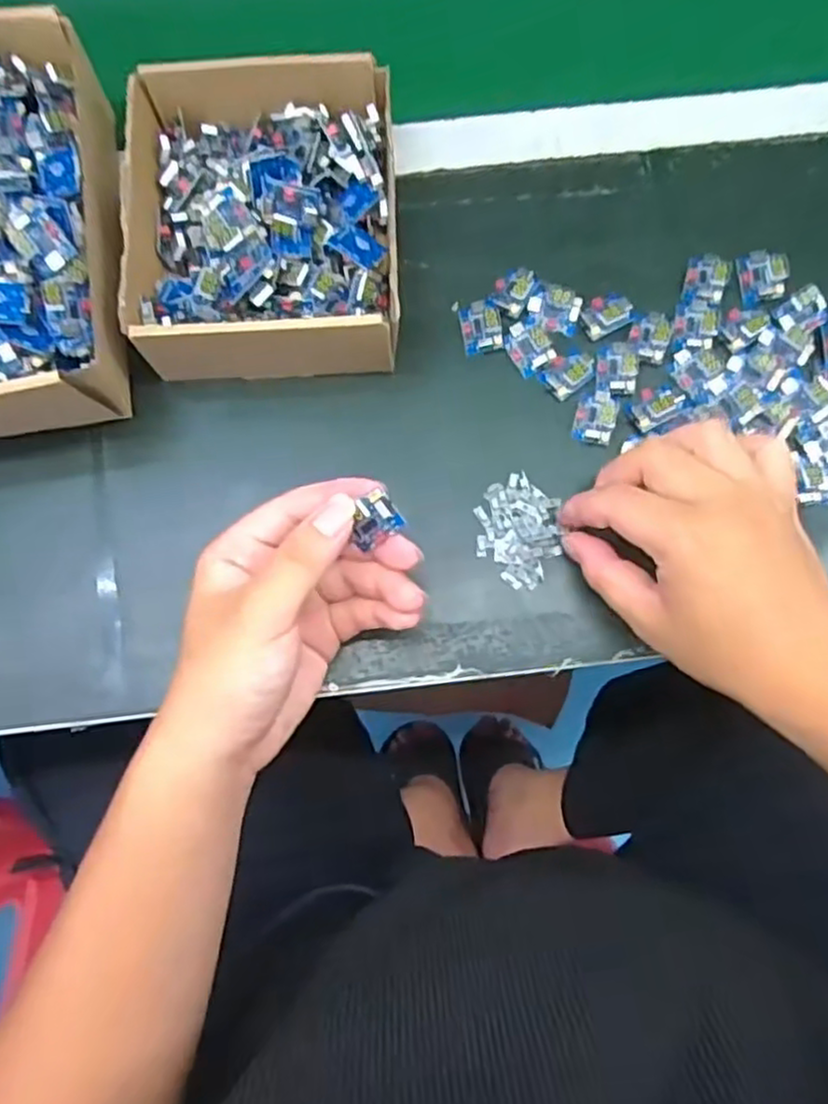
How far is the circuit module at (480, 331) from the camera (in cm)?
41.4
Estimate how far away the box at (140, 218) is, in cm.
40.5
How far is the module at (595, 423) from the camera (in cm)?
40.1
